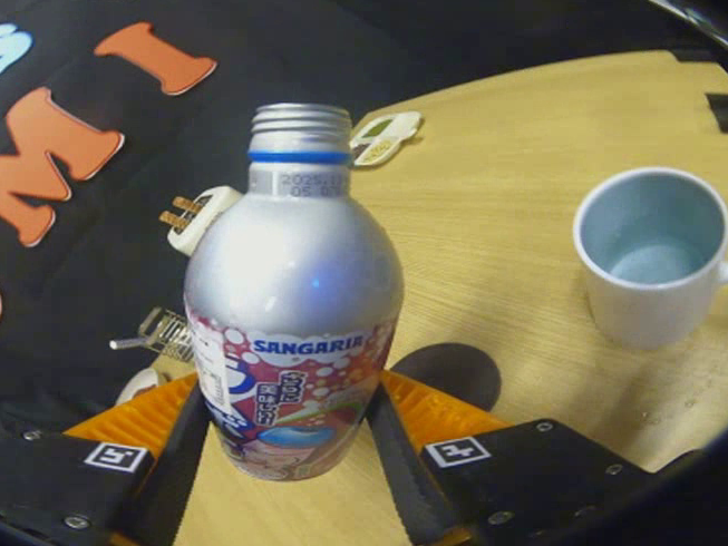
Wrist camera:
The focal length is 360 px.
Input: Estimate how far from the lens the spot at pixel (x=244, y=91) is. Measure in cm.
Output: Looks like 55.7 cm.
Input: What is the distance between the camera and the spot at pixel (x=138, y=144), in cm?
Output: Estimated at 49.7 cm.
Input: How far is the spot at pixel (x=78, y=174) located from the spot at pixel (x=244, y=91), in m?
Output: roughly 0.346 m
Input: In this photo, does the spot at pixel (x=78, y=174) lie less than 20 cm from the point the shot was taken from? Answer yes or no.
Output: no
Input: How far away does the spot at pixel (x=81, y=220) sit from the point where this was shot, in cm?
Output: Roughly 48.7 cm.
